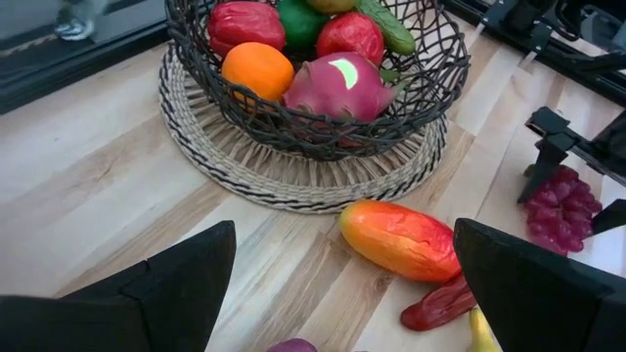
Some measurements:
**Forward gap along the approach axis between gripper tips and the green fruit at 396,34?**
about 352 mm

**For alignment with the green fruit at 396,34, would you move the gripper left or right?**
right

